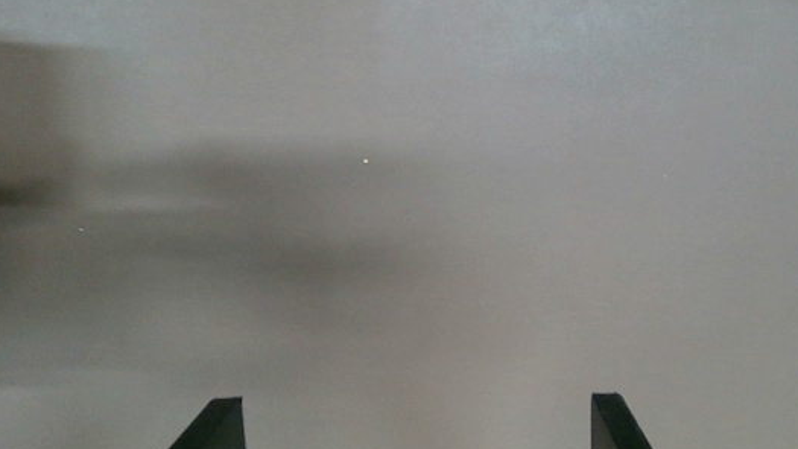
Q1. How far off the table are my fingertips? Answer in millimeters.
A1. 455 mm

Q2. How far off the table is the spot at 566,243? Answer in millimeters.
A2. 0 mm

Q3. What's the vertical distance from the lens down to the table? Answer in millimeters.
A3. 603 mm

